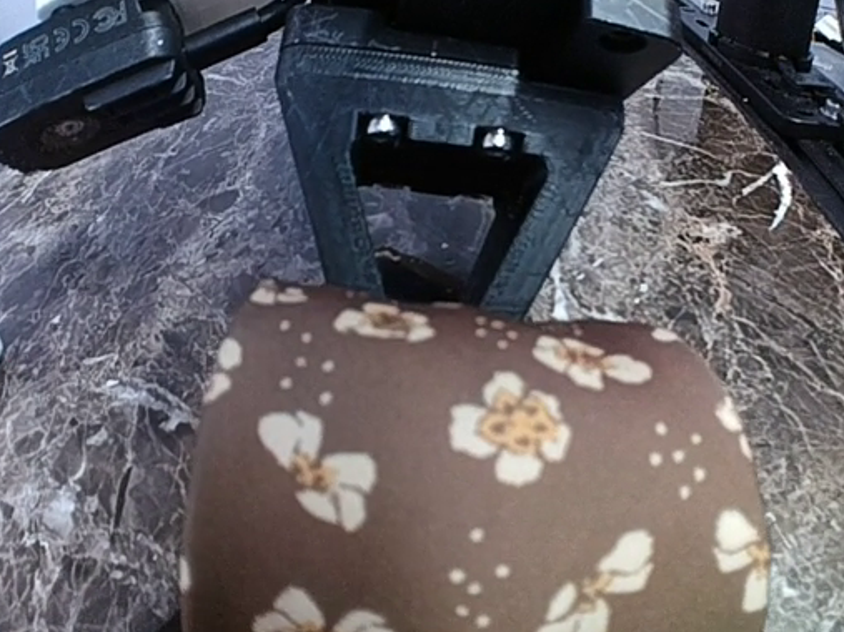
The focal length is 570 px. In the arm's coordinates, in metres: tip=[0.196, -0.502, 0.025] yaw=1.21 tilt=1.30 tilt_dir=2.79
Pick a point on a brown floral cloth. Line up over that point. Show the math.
Brown floral cloth: at (445, 486)
Spot straight below the gripper: (453, 597)
Gap right in the image ≈ 0.001 m
Gap up in the image ≈ -0.014 m (measured in the arm's xy plane; from this camera angle, the point appears above the landing spot)
Image right, in the arm's axes = (cos(yaw), sin(yaw)) = (cos(1.21), sin(1.21)) = (0.353, 0.936)
Image up, in the arm's axes = (-sin(yaw), cos(yaw)) = (-0.936, 0.353)
Move = gap right × image right + gap up × image up = 0.001 × (0.353, 0.936) + (-0.014) × (-0.936, 0.353) = (0.013, -0.004) m
New position = tip + move = (0.196, -0.502) + (0.013, -0.004) = (0.209, -0.506) m
Length of the move = √(0.013² + (-0.004)²) = 0.014 m
Lined up before the move (within 0.02 m)? 0.014 < 0.02, so yes
